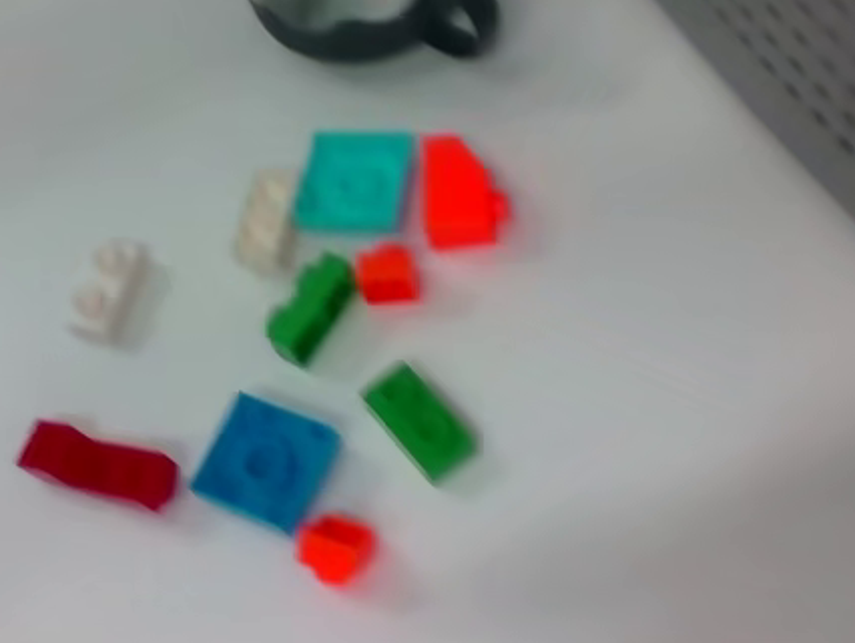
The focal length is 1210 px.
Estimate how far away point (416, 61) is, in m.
0.394
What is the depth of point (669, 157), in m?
0.348
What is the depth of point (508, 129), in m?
0.370
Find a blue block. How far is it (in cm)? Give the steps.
Position in the image: (271, 455)
Edge pixels: (216, 438), (320, 487)
Span in pixels = sqrt((320 - 216)**2 + (487 - 438)**2) = 115 px
True span ~ 3.3 cm
Distance = focal length * true span / span in pixels = 1210 * 3.3 / 115 = 34.7 cm
